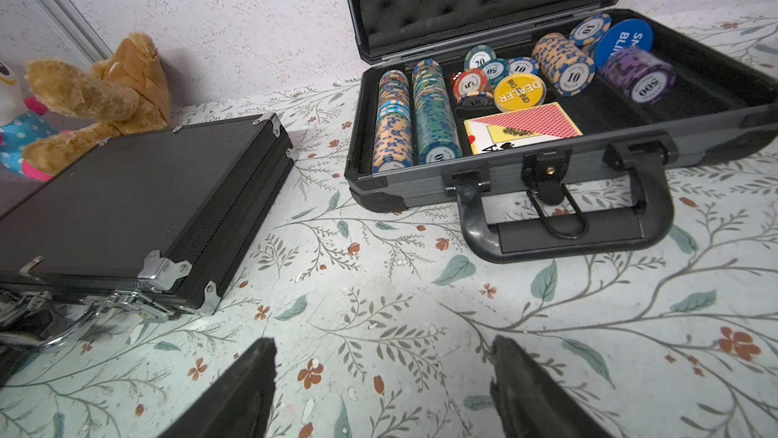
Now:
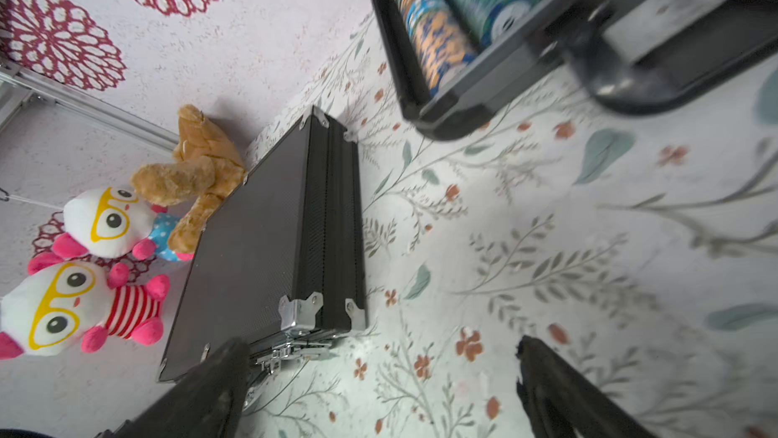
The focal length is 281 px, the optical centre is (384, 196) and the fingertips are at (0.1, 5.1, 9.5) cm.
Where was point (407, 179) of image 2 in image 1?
[324, 221]
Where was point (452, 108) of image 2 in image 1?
[381, 188]
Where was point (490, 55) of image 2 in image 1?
[418, 170]
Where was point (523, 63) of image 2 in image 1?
[436, 187]
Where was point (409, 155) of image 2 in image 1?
[335, 203]
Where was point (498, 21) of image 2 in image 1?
[433, 152]
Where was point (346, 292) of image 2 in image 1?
[213, 276]
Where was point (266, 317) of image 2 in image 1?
[126, 260]
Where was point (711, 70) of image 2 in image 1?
[519, 250]
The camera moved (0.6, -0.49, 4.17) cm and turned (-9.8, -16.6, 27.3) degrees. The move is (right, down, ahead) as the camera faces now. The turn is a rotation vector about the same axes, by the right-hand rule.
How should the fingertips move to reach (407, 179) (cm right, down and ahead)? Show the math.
In image 1: (324, 221)
Lens distortion: small
With the camera's turn undone = (324, 221) rotated by (9.8, 16.6, -27.3) degrees = (410, 180)
Disparity in x = 410 - 407 = 3 px, too small to triangulate
Depth ~ 24.7 cm
Right of the camera ~ 2.0 cm
Down from the camera ~ -1.3 cm
Offset = (right, down, depth) - fingertips = (2.0, -1.3, 24.7) - (0.1, 5.1, 9.5) = (1.9, -6.4, 15.2) cm
Would closing now pinch that exact spot? no
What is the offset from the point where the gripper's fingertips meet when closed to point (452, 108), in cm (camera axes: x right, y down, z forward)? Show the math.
In image 1: (381, 188)
Lens distortion: small, but non-square pixels can throw off triangulation
Depth ~ 18.4 cm
Right of the camera ~ 4.4 cm
Down from the camera ~ -5.4 cm
Offset = (right, down, depth) - fingertips = (4.4, -5.4, 18.4) - (0.1, 5.1, 9.5) = (4.3, -10.5, 8.9) cm
Would closing now pinch that exact spot? no
